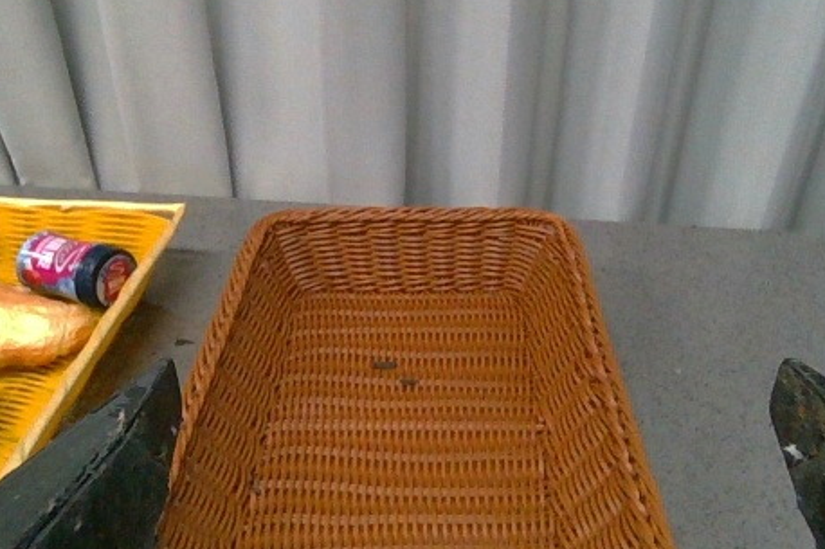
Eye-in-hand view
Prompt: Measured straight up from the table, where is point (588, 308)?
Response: Point (588, 308) is 2.8 in above the table.

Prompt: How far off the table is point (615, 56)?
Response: Measured up from the table, point (615, 56) is at 6.4 in.

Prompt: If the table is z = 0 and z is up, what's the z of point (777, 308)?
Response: Point (777, 308) is 0.0 in above the table.

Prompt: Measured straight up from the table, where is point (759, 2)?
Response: Point (759, 2) is 8.5 in above the table.

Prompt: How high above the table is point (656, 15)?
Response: Relative to the table, the height of point (656, 15) is 8.0 in.

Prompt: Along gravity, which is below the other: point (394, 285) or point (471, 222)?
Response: The one that's lower is point (394, 285).

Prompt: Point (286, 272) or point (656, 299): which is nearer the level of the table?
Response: Of point (286, 272) and point (656, 299), point (656, 299) is lower.

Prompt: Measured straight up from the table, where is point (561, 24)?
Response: Point (561, 24) is 7.2 in above the table.

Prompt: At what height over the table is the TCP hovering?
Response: The fingertips are 10.9 in off the table.

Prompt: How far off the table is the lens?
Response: The camera is 13.6 in above the table.

